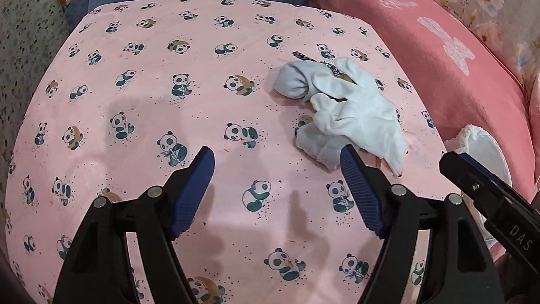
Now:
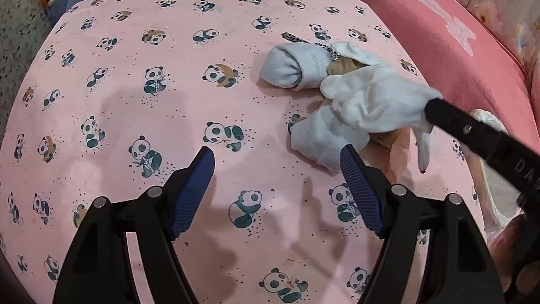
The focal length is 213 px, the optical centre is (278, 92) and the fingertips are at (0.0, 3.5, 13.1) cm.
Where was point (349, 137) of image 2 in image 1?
[344, 140]
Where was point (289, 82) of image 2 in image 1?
[298, 94]
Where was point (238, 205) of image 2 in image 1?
[251, 192]
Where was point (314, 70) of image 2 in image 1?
[319, 85]
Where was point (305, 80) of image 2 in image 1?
[311, 92]
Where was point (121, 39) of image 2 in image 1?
[148, 46]
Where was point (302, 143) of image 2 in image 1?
[306, 144]
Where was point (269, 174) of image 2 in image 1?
[277, 168]
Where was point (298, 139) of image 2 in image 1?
[302, 140]
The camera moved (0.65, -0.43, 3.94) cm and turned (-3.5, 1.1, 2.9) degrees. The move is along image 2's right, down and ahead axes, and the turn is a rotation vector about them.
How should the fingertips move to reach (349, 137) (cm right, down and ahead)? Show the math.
Same point in image 1: (344, 140)
Lens distortion: small
Corrected for the turn = (344, 140) rotated by (3.5, -1.1, -2.9) degrees = (341, 123)
Disparity in y = 123 - 137 = -14 px
Pixels from centre = 123 - 92 = 31 px
Depth = (focal length * move down - pixels from centre * move ahead) / disparity = (213 * (-0.43) - 31 * 3.94) / (-14) = (-91.59 - 122.14) / (-14) = -213.73 / (-14) = 15.3 cm
Right of the camera ~ 5.4 cm
Down from the camera ~ 3.4 cm
From the fingertips = (right, down, depth) - fingertips = (5.4, 3.4, 15.3) - (0.0, 3.5, 13.1) = (5.4, -0.1, 2.2) cm
Would the fingertips close on that exact spot? no
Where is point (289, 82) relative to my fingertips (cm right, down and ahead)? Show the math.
Same point in image 1: (298, 94)
Lens distortion: small
Corrected for the turn = (298, 94) rotated by (3.5, -1.1, -2.9) degrees = (294, 80)
Disparity in x = 294 - 289 = 5 px, too small to triangulate
Depth by eye ~ 19.2 cm
Right of the camera = (x - centre x) * depth / focal length = (289 - 278) * 19.2 / 213 = 1.0 cm
Down from the camera = (y - centre y) * depth / focal length = (82 - 92) * 19.2 / 213 = -0.9 cm
From the fingertips = (right, down, depth) - fingertips = (1.0, -0.9, 19.2) - (0.0, 3.5, 13.1) = (1.0, -4.4, 6.1) cm
Would the fingertips close on that exact spot? no
